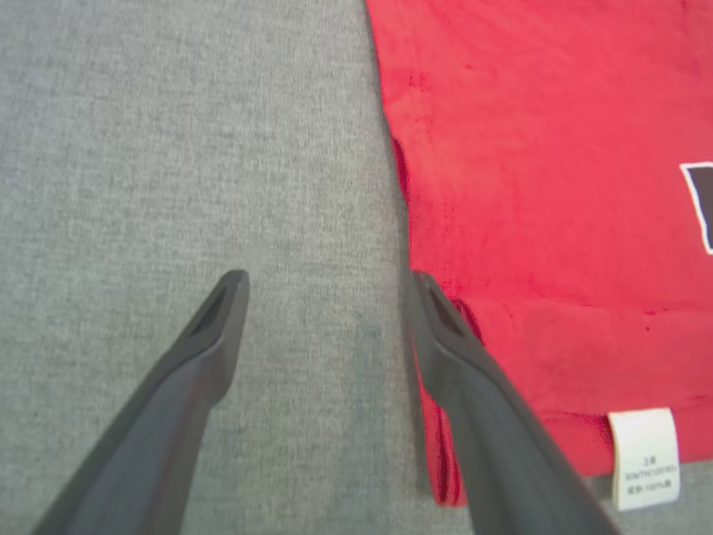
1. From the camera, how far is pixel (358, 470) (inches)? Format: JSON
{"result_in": 4.9}
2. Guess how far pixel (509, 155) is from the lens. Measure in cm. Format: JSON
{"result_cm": 16.4}
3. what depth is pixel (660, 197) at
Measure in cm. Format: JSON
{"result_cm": 18.3}
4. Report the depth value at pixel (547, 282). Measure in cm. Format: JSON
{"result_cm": 15.4}
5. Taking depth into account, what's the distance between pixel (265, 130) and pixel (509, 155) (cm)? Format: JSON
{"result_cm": 9.7}
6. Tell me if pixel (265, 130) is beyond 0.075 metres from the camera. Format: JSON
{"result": true}
